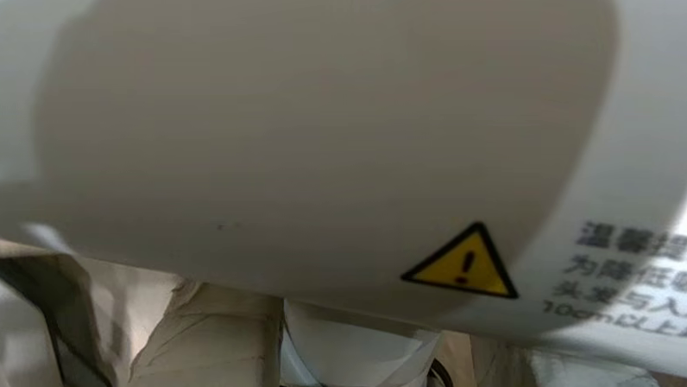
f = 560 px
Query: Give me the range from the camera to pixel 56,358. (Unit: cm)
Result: The camera is 62.5cm from pixel 56,358.
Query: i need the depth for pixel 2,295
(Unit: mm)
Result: Looks like 570mm.
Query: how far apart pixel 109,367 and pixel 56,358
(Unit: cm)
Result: Looks like 6.8cm.
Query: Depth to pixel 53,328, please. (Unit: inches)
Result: That's 24.4in.
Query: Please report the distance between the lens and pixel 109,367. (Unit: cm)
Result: 67.3cm from the camera.
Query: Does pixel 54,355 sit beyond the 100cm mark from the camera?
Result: no
